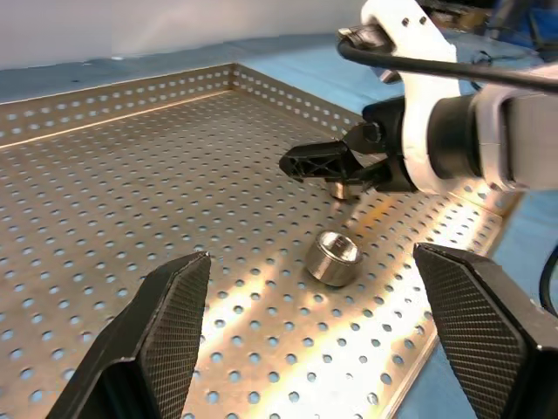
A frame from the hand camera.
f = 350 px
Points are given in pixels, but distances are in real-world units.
<question>Give me the direct distance from the spot at (191,142) to the spot at (402,18).</question>
<answer>About 24.2 cm</answer>
<question>Give me the direct distance from the spot at (176,129) to the spot at (57,103).</question>
<answer>About 11.4 cm</answer>
<question>Give me the direct distance from the spot at (65,330) to the spot at (467,231).</question>
<answer>About 31.8 cm</answer>
<question>Depth reading at the spot at (412,376)?</question>
<answer>About 20.1 cm</answer>
<question>Relative to the spot at (65,330), how far back does the spot at (467,231) sit?</question>
<answer>About 11.7 cm</answer>
<question>Is the spot at (176,129) or the spot at (402,18) the nearer one?</question>
<answer>The spot at (402,18)</answer>
<question>distance camera the spot at (191,142)</question>
<answer>About 36.6 cm</answer>
